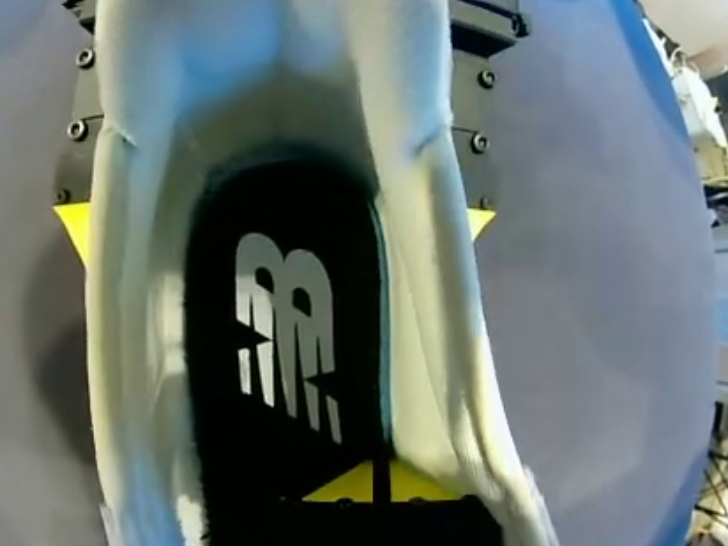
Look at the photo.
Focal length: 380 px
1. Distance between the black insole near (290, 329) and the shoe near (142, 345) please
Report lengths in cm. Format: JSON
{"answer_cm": 4.4}
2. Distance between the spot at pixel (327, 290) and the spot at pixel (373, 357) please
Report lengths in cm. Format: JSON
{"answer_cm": 2.4}
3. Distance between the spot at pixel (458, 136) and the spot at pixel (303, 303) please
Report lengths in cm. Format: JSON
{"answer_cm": 6.2}
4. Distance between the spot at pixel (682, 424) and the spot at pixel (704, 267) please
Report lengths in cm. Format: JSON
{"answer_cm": 12.8}
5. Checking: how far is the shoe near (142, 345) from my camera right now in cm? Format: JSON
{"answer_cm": 7.0}
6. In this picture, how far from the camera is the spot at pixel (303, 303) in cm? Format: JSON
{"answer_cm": 10.4}
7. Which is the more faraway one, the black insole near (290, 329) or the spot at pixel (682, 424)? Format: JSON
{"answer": "spot at pixel (682, 424)"}
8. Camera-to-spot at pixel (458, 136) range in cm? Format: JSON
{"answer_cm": 9.2}
